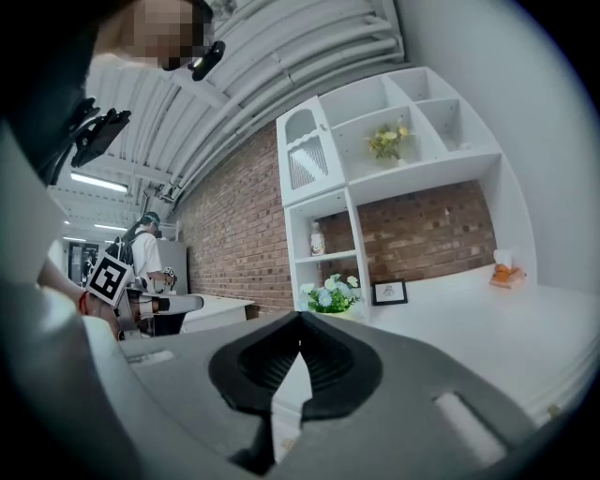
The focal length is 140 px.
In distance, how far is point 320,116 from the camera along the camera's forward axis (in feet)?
1.942

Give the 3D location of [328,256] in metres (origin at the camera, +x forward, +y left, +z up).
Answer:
(0.521, -0.105, -0.060)

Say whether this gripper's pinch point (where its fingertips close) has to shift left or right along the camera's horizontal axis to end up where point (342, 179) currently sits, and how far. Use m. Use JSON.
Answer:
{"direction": "right", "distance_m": 0.168}

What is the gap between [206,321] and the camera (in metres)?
0.713

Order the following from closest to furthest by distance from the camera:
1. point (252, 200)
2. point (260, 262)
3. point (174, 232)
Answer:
point (260, 262) → point (252, 200) → point (174, 232)

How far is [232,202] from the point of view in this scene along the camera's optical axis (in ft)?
4.607

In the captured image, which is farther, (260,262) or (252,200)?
(252,200)

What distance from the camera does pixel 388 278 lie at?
668mm

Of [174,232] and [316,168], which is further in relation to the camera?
[174,232]

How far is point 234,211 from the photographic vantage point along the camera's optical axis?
4.484 ft

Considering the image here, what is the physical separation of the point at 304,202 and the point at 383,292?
0.545m

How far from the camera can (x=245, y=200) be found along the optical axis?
1.300 metres

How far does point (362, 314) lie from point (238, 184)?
155.8cm

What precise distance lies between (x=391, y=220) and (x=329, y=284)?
54.7cm

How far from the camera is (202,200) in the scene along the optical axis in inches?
73.21

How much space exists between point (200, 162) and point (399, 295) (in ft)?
8.253

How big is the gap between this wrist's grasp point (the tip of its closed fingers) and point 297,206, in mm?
556

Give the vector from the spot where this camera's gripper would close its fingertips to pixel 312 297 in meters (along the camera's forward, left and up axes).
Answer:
(0.294, -0.043, -0.116)

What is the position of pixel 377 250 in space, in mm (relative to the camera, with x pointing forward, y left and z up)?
(712, -415, -56)

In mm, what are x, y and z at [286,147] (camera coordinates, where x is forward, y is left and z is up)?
(677, 75, 495)

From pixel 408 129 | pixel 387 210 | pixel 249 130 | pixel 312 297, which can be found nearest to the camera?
pixel 312 297

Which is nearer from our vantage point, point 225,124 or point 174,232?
point 225,124

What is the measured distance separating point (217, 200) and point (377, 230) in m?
1.738

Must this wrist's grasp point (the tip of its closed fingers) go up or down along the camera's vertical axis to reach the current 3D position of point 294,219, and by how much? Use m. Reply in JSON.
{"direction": "up", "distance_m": 0.150}

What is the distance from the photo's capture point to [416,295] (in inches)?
20.16

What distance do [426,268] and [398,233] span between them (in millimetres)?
231

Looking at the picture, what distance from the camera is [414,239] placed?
0.621 meters
